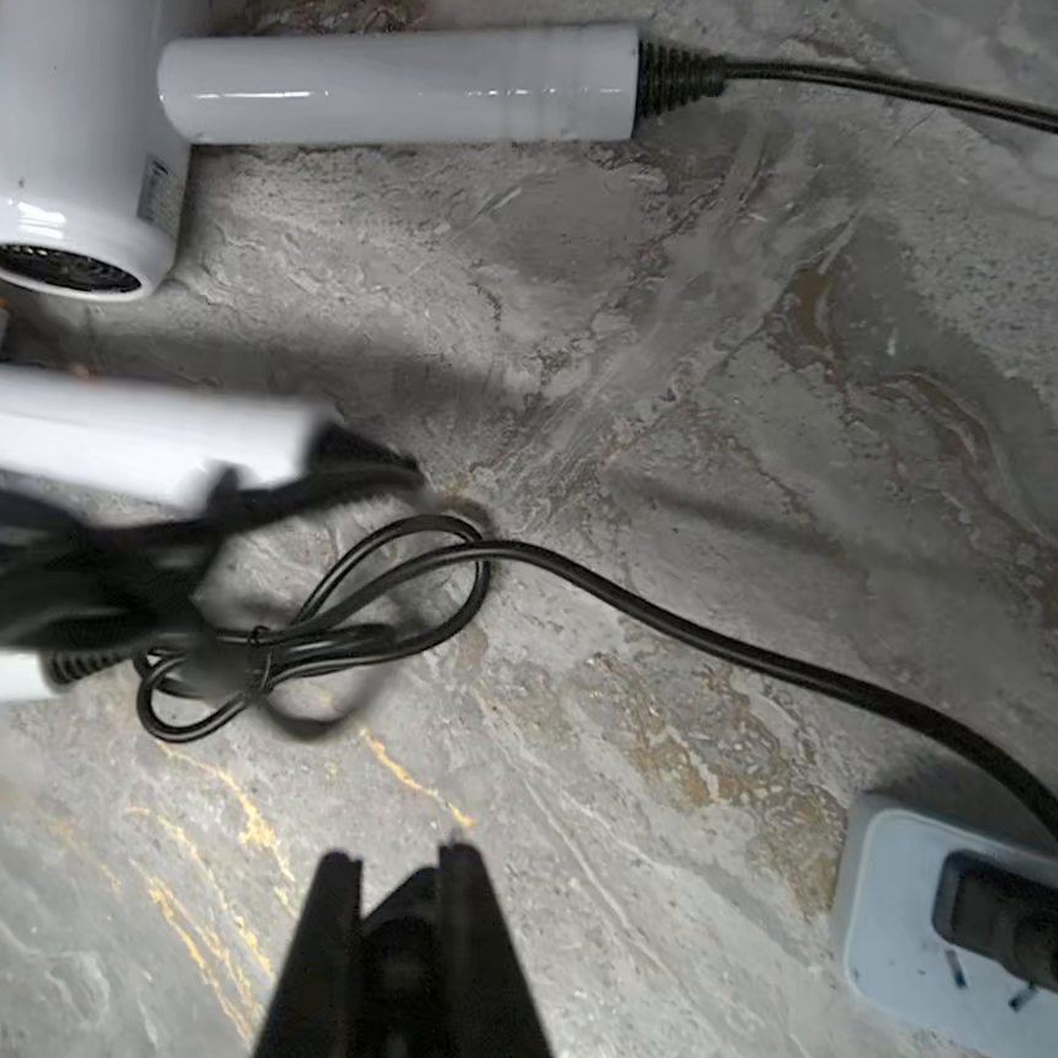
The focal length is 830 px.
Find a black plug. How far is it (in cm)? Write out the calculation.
Pixel: (1005, 918)
Edge pixels: (1000, 964), (1037, 880)
Span in pixels = sqrt((1037 - 1000)^2 + (964 - 880)^2) = 92 px
Real span ≈ 2.0 cm
Depth = focal length * real span / span in pixels = 830 * 2.0 / 92 = 18.0 cm
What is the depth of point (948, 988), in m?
0.196
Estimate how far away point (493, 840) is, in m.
0.255
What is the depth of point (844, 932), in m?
0.207
